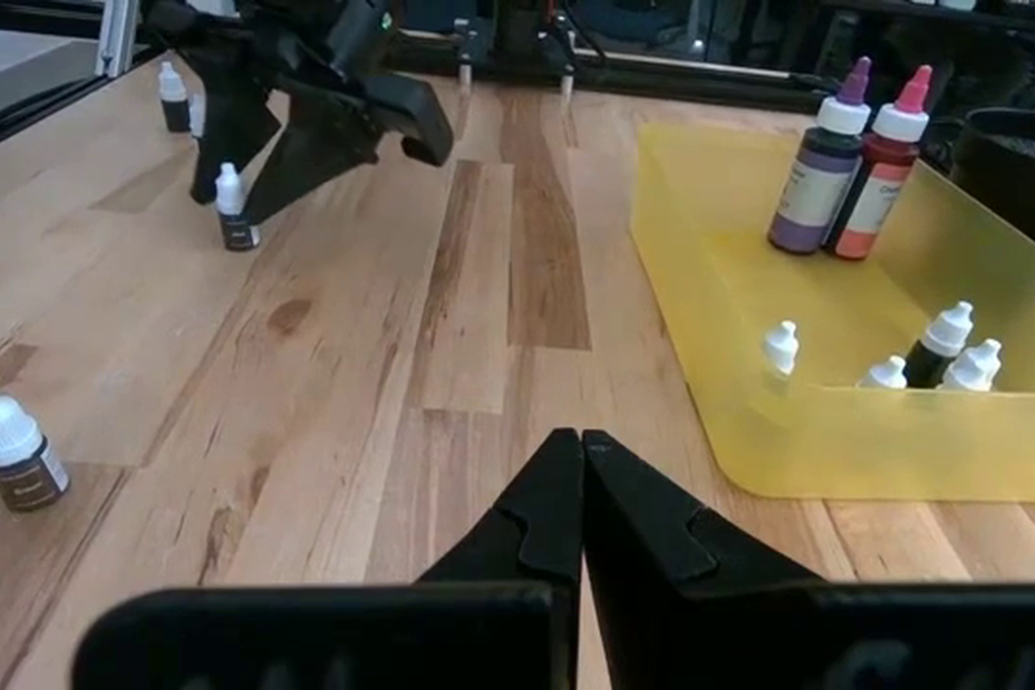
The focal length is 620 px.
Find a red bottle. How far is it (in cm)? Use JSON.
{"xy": [888, 152], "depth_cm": 38.0}
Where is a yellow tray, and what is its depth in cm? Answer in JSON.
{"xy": [815, 439], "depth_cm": 22.9}
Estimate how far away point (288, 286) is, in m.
0.34
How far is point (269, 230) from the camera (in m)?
0.39
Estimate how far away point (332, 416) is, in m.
0.27
